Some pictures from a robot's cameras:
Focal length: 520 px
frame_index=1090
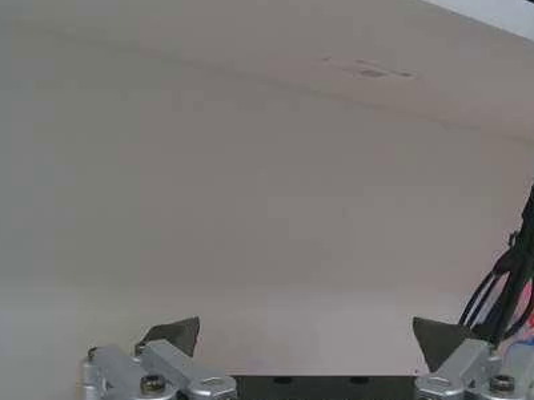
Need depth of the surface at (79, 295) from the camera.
406 millimetres
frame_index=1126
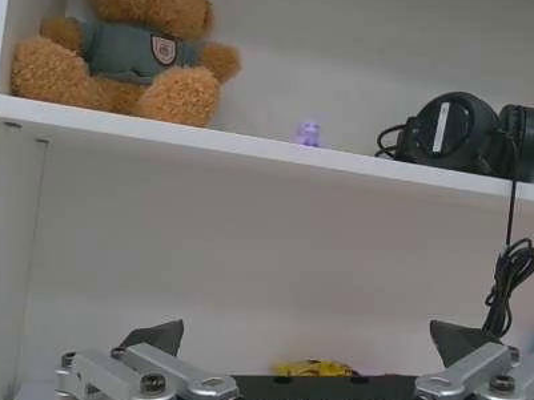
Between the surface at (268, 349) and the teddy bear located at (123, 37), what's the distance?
450 millimetres
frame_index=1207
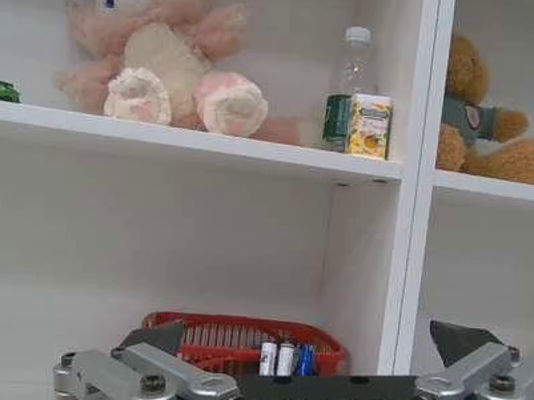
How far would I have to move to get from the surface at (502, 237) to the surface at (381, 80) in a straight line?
383 millimetres
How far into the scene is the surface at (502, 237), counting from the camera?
856 millimetres
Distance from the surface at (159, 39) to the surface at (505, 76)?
574 millimetres
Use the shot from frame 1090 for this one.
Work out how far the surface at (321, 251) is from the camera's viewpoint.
492 millimetres
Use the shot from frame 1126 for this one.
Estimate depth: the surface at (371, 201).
767 millimetres
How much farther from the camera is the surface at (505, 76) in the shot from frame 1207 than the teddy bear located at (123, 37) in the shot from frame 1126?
264 millimetres
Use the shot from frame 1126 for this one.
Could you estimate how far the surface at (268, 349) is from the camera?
735 millimetres
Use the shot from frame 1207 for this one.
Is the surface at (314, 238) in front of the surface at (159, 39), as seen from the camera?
Nope
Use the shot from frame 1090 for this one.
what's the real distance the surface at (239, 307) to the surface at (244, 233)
67 millimetres
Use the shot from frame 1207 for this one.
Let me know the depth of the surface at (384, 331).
563 millimetres
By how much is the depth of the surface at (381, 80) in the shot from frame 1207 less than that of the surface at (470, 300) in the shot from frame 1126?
147 millimetres
